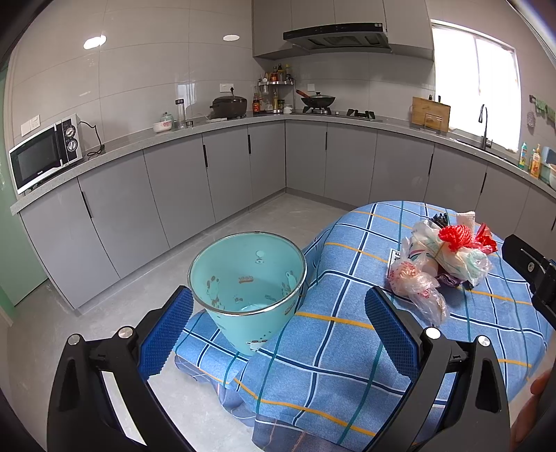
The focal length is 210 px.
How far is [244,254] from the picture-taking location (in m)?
0.497

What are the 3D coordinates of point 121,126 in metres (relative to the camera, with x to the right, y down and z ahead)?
(-1.156, -0.754, 1.132)

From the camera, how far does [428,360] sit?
0.049 meters

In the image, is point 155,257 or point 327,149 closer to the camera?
point 155,257

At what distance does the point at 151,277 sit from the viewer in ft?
3.802

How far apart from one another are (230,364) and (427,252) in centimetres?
46.9

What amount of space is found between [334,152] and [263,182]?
64.6 centimetres

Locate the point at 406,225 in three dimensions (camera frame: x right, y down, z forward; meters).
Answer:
(0.316, -0.009, 0.463)

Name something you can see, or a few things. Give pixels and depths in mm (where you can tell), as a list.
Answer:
- microwave (45,153)
- teal bin (247,289): 542 mm

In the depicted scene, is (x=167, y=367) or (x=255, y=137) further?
(x=255, y=137)

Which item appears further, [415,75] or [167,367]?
[415,75]

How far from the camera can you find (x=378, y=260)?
364 mm

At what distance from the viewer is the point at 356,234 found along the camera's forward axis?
42.9 cm

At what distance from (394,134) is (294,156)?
910 millimetres

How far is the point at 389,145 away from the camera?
1.291 metres

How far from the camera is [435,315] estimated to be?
0.226m

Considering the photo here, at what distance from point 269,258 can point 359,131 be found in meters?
1.333

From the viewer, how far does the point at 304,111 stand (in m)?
1.762
